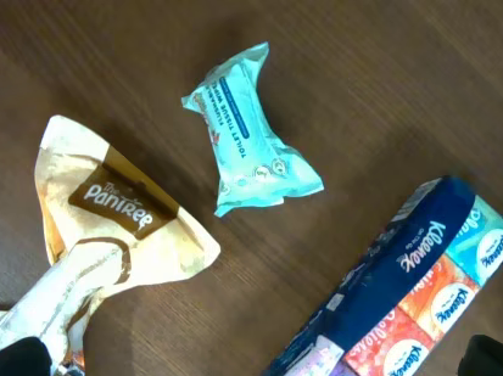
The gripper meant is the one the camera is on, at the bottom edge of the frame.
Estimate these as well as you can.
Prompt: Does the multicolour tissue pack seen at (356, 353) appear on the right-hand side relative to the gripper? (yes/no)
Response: yes

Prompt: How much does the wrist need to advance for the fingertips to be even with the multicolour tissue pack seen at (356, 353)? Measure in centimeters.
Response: 13.0 centimeters

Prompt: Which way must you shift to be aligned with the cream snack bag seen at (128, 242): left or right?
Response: left

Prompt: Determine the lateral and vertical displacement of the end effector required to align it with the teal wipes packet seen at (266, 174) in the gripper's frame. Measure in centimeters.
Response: 0.3 centimeters to the left, 2.4 centimeters down

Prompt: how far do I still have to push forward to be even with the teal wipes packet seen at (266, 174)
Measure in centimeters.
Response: 19.9 centimeters

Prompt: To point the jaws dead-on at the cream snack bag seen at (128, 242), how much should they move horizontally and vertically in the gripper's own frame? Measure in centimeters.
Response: 9.7 centimeters to the left, 6.1 centimeters down

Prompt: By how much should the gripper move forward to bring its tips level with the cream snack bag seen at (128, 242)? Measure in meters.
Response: 0.166 meters

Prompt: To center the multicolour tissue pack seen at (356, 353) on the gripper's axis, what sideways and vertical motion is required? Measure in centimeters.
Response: 5.8 centimeters to the right, 12.7 centimeters down

